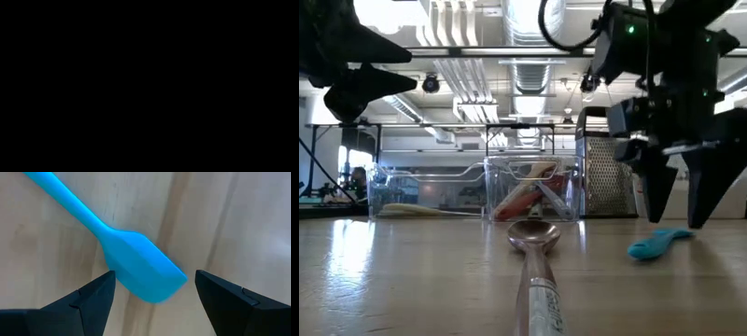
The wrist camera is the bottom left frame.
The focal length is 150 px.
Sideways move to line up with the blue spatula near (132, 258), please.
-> left 2.0 centimeters
